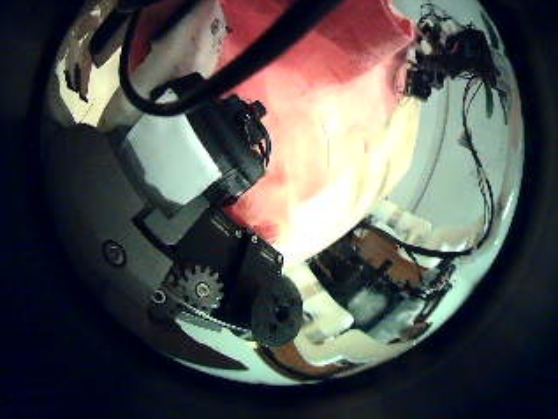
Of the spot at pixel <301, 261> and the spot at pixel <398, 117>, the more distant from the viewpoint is the spot at pixel <301, 261>.
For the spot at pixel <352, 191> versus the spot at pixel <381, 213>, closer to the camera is the spot at pixel <352, 191>.
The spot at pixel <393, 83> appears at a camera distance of 5.9 inches.
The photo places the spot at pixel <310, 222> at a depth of 12.3 inches.
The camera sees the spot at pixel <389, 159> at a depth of 13.3 inches.
